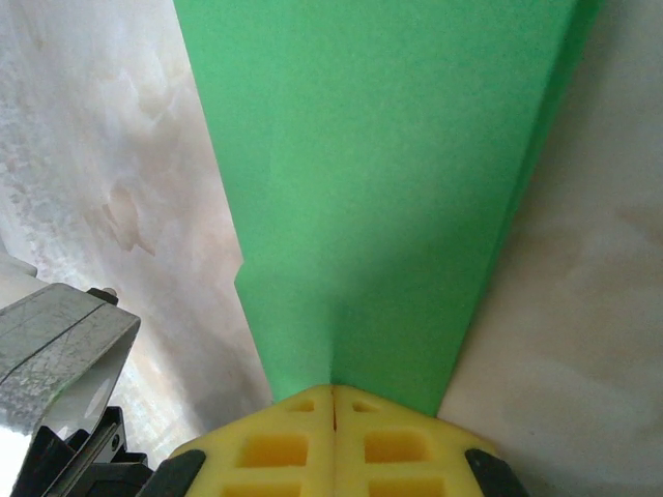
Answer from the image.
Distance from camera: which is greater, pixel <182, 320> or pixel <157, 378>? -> pixel <157, 378>
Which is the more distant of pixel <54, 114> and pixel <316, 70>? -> pixel <54, 114>
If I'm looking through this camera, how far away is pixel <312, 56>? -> 62 mm
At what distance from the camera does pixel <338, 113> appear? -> 63 mm
